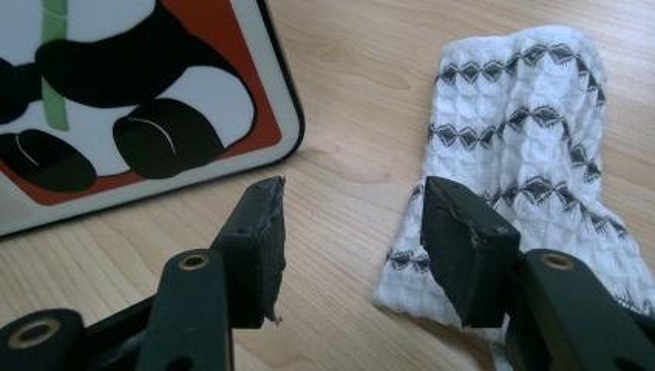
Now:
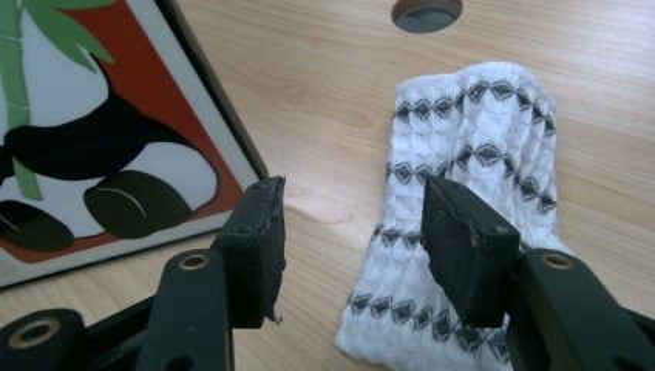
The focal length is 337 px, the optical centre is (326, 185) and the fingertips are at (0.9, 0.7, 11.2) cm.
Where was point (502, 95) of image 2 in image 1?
[561, 58]
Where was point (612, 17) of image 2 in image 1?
out of view
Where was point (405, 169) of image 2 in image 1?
[449, 131]
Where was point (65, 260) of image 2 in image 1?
[85, 202]
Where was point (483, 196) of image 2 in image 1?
[540, 155]
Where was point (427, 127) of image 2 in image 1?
[473, 90]
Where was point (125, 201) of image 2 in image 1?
[157, 135]
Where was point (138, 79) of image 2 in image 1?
out of view
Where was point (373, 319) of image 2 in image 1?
[416, 273]
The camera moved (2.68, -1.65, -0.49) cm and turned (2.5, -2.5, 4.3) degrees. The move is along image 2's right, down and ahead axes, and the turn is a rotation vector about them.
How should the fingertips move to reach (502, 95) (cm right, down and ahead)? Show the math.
Match in image 1: (561, 58)
Lens distortion: small
With the camera's turn undone = (561, 58) rotated by (-2.5, 2.5, -4.3) degrees = (569, 53)
Shift in x = 569 - 502 = 67 px
Pixels from centre = 569 - 326 = 243 px
Depth = (focal length * move right - pixels from centre * move ahead) / shift = (337 * 2.68 - 243 * (-0.49)) / 67 = (903.16 - (-119.07)) / 67 = 1022.23 / 67 = 15.3 cm
Right of the camera = (x - centre x) * depth / focal length = (502 - 326) * 15.3 / 337 = 8.0 cm
Down from the camera = (y - centre y) * depth / focal length = (95 - 185) * 15.3 / 337 = -4.1 cm
From the fingertips = (right, down, depth) - fingertips = (8.0, -4.1, 15.3) - (0.9, 0.7, 11.2) = (7.1, -4.8, 4.1) cm
Would closing now pinch that exact spot? no
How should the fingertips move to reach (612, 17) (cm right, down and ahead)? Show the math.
Match in image 1: out of view, so can't triangulate
Depth: about 19.9 cm
Right of the camera = (x - centre x) * depth / focal length = (612 - 326) * 19.9 / 337 = 16.9 cm
Down from the camera = (y - centre y) * depth / focal length = (17 - 185) * 19.9 / 337 = -9.9 cm
From the fingertips = (right, down, depth) - fingertips = (16.9, -9.9, 19.9) - (0.9, 0.7, 11.2) = (16.0, -10.6, 8.7) cm
Would closing now pinch that exact spot? no
